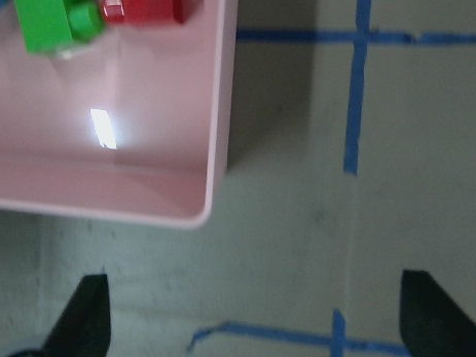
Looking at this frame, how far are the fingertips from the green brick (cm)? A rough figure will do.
Around 27cm, I'd say.
